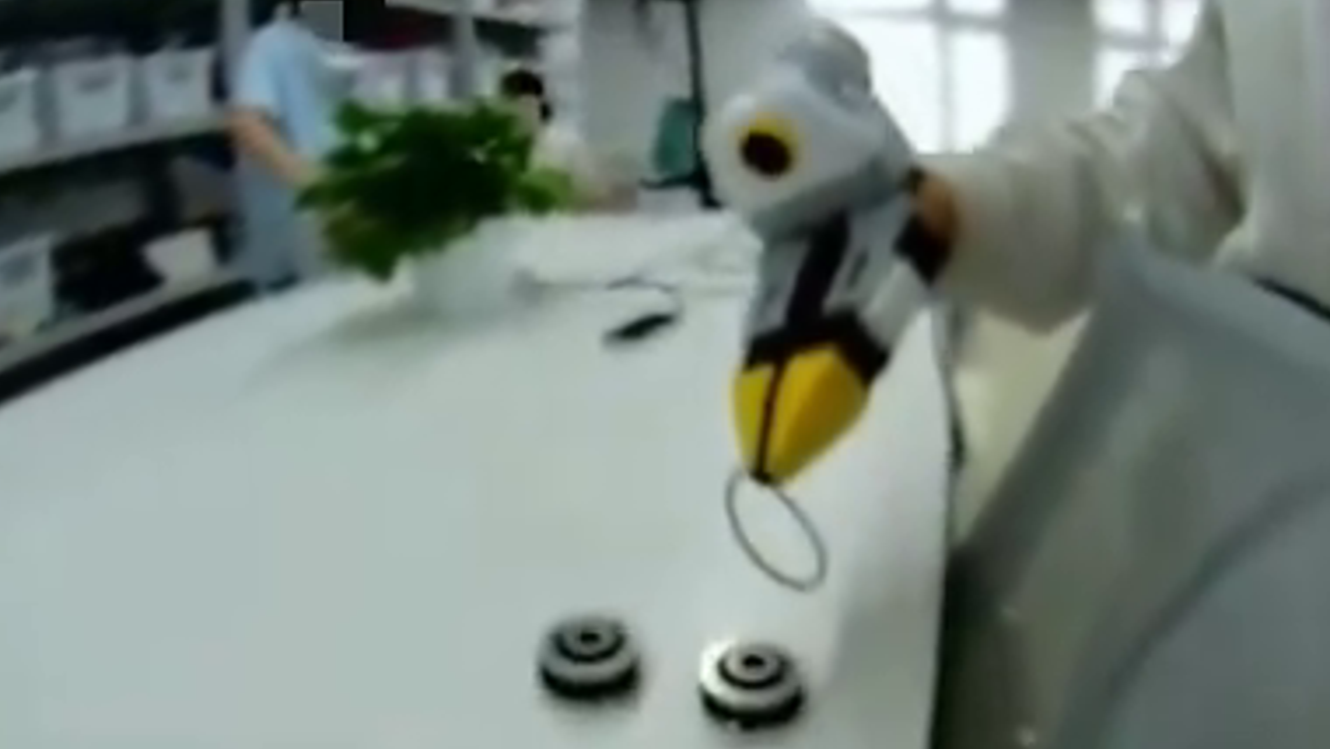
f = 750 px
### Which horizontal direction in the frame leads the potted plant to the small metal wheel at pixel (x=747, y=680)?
Right.

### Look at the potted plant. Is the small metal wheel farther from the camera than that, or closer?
Closer.

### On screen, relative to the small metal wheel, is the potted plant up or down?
Up.

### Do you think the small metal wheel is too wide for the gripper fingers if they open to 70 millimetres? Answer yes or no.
No.

